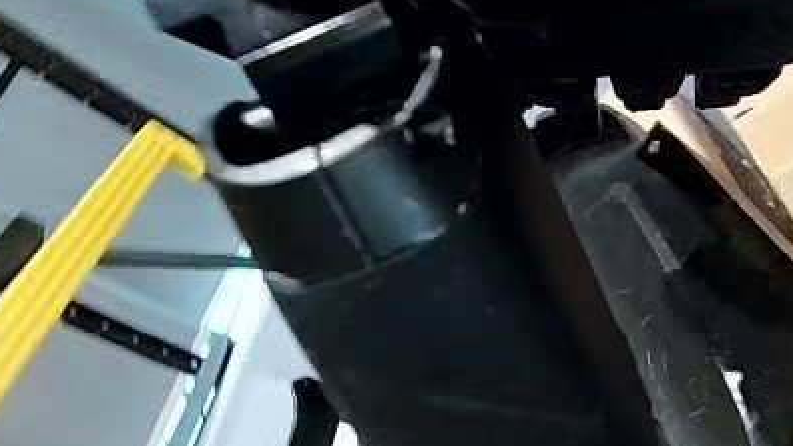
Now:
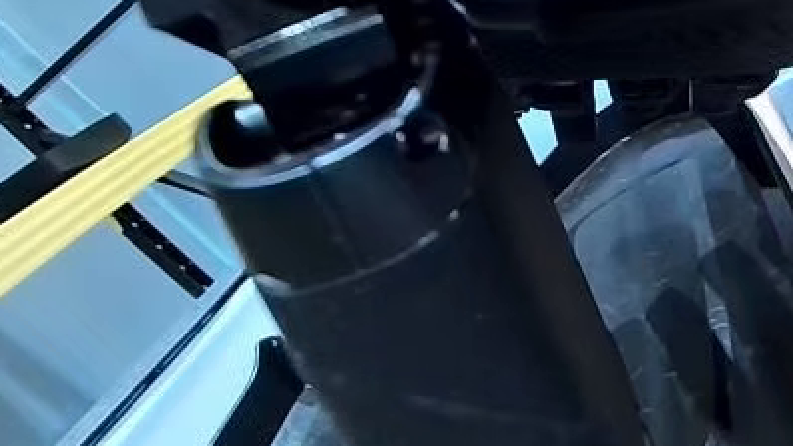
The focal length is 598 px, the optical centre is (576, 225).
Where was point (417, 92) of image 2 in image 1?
on the gripper
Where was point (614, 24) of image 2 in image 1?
on the gripper
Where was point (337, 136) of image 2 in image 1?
on the gripper
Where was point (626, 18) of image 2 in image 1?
on the gripper
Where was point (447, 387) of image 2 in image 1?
on the gripper
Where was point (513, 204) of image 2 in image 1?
on the gripper
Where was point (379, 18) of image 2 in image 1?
on the gripper
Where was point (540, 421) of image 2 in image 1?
on the gripper
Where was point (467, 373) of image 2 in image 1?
on the gripper
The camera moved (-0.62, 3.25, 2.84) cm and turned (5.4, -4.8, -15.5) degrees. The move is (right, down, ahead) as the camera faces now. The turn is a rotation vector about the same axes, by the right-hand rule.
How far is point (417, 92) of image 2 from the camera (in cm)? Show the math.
In image 1: it moves with the camera, so can't triangulate
Estimated depth: about 5.5 cm
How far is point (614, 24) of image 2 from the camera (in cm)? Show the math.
In image 1: it moves with the camera, so can't triangulate
Estimated depth: about 6.1 cm
